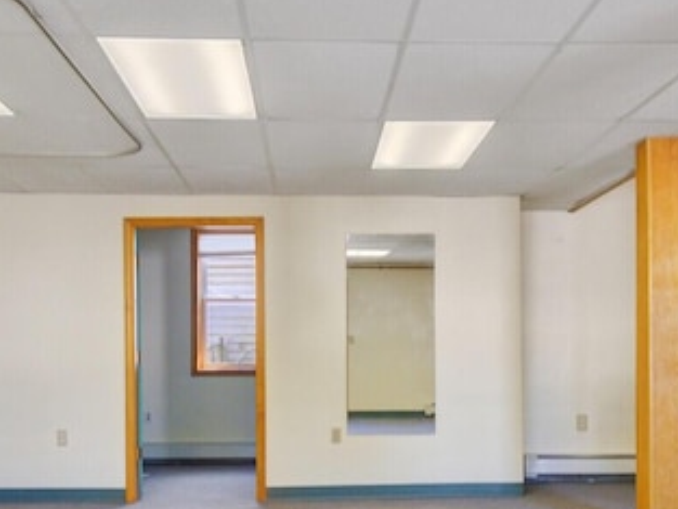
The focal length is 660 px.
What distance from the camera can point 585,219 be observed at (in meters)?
6.25

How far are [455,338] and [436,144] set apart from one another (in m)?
1.84

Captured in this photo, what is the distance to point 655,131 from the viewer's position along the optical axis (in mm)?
4211

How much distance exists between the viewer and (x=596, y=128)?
4116 millimetres

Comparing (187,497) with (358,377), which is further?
(358,377)

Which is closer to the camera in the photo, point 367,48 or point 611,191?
point 367,48

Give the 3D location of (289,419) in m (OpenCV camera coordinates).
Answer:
(-0.41, 1.37, 5.30)

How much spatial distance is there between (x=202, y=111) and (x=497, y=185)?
2572mm

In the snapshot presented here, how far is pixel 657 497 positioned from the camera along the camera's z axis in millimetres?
4004

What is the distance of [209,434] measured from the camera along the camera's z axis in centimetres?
691

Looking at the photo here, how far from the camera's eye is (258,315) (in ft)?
17.8

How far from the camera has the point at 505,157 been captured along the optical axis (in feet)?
15.1

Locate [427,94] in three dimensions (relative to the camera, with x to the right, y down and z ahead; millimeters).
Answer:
(442, -791, 3515)

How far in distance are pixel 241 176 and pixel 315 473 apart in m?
2.43

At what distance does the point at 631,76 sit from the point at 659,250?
1.32m

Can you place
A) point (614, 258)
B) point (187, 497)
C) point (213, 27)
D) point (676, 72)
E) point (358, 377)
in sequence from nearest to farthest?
point (213, 27) → point (676, 72) → point (187, 497) → point (614, 258) → point (358, 377)

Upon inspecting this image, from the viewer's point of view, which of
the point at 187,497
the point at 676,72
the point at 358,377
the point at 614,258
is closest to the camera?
the point at 676,72

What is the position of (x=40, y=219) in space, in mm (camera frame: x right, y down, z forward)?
(-2454, -264, 5386)

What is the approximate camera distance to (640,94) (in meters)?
3.61

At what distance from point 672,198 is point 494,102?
1485 millimetres

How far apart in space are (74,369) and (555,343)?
4228 mm

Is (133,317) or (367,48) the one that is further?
(133,317)

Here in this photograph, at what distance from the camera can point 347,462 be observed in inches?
208
